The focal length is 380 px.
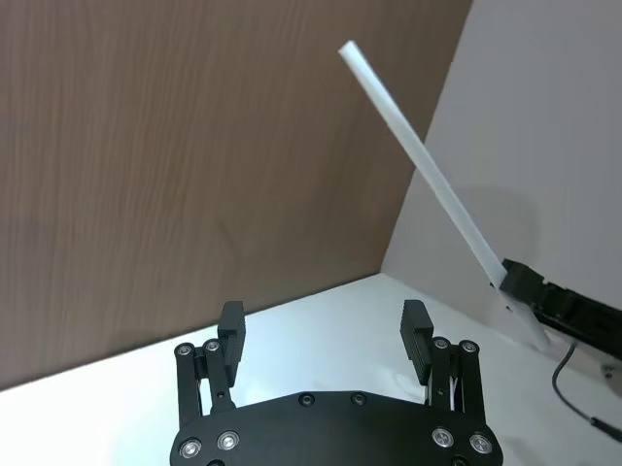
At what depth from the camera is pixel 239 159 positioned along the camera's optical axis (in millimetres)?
429

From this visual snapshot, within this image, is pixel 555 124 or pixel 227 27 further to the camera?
pixel 555 124

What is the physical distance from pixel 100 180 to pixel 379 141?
45.1 cm

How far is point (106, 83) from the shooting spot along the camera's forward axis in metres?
0.293

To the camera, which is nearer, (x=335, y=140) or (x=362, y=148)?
(x=335, y=140)

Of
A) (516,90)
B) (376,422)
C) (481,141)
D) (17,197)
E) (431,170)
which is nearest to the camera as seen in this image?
(376,422)

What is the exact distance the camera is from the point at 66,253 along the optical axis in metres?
0.323

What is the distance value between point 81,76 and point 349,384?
41.7 centimetres

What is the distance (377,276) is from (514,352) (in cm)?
30.3

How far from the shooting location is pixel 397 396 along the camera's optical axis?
18.53 inches

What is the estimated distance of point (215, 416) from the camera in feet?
0.444

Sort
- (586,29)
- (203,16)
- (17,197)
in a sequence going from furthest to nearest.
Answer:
(586,29) → (203,16) → (17,197)

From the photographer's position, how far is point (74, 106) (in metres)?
0.282

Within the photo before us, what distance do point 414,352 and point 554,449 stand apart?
1.428 feet

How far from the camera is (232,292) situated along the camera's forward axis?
20.37 inches

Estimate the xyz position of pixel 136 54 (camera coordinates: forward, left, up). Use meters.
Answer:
(0.301, 0.138, 0.143)

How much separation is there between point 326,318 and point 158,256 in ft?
0.987

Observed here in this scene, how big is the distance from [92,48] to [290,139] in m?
0.242

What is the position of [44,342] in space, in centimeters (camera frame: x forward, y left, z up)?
(33.9, 23.8, -9.6)

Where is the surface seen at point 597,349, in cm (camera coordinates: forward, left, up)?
(21.3, -16.1, -6.5)

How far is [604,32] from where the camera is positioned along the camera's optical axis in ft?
1.892

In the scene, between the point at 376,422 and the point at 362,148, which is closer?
the point at 376,422

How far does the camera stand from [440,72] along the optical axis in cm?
71.2
